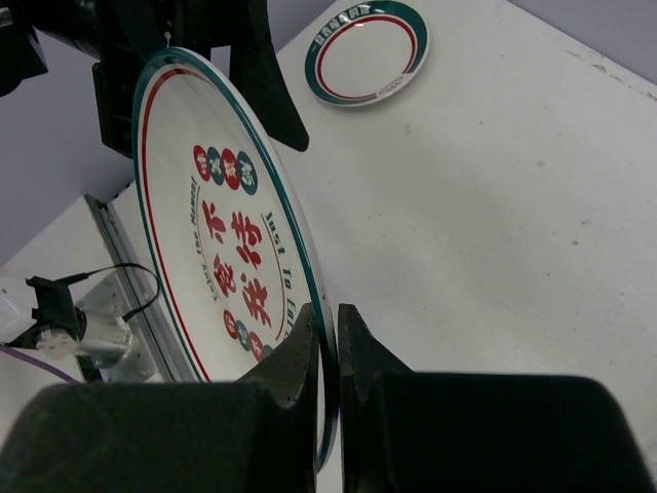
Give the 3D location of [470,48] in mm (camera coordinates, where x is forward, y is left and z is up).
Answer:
(578, -198, 289)

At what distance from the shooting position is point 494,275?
471 millimetres

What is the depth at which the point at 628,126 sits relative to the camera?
1.549 ft

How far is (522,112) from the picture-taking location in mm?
522

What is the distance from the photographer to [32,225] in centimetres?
74.4

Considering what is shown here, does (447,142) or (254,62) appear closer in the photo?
(254,62)

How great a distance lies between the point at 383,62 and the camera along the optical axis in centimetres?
60.9

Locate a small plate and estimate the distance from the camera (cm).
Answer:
[366,52], 62.7 cm

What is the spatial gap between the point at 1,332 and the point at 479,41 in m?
0.71

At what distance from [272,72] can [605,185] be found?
0.40 m

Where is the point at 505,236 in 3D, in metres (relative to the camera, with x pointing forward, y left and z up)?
(0.481, -0.205, 0.015)

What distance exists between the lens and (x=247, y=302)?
0.20m

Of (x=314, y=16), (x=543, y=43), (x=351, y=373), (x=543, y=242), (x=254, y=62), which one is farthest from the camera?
(x=314, y=16)

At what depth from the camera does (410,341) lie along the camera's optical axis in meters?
0.48

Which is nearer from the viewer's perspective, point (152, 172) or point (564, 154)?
point (152, 172)

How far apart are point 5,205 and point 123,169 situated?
0.650ft

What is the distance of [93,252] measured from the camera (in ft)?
2.27

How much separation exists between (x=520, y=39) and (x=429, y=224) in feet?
0.97
